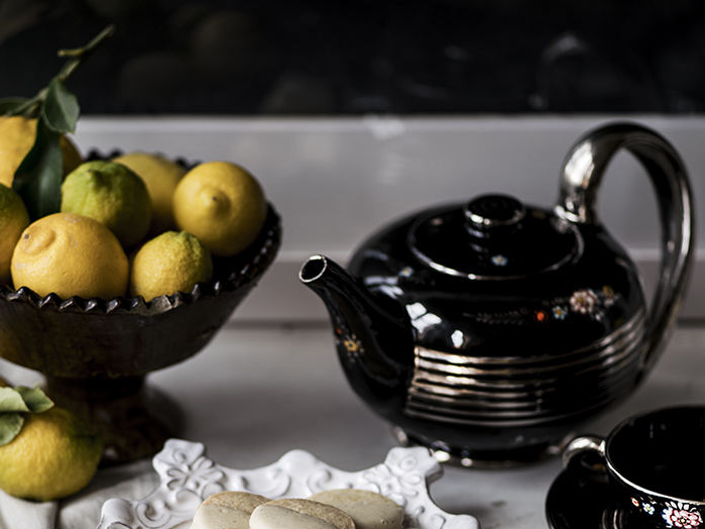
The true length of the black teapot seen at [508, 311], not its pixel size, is 9.3 inches.
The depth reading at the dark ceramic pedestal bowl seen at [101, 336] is 34.8 inches.
